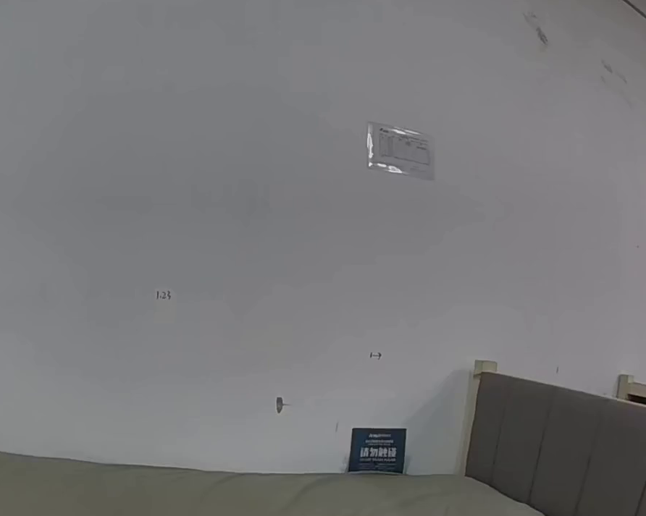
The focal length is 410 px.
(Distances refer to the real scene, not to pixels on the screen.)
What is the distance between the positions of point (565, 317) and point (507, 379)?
0.545 meters

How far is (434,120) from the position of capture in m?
1.346

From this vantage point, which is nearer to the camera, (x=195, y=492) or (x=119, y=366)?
(x=195, y=492)

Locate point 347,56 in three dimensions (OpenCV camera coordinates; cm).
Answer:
(10.2, -67.9, 130.7)

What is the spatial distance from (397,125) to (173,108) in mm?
682

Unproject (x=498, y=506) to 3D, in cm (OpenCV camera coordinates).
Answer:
(43.1, 52.9, 77.5)

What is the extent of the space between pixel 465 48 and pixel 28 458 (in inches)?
78.37

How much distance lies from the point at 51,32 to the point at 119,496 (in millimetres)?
1437

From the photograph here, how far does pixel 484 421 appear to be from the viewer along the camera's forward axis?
41.38 inches

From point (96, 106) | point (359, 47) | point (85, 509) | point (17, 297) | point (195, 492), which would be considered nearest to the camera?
point (85, 509)

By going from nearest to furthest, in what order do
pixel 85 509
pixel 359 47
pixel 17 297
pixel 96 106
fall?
pixel 85 509 → pixel 17 297 → pixel 96 106 → pixel 359 47

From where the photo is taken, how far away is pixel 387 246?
1.223 m

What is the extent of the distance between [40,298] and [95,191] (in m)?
0.339

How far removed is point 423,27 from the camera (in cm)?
142.0

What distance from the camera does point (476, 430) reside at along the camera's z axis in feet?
3.520

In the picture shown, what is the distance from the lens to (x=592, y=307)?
1.428 metres

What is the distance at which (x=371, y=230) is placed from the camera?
121.9 centimetres

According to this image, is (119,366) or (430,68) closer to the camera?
(119,366)

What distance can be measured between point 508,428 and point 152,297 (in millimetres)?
1001

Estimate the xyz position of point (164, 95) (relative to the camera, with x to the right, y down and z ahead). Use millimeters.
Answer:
(-441, -510, 1132)

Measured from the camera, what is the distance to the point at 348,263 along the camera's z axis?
3.883 ft

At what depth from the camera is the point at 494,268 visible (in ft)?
4.310

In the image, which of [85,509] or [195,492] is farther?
[195,492]
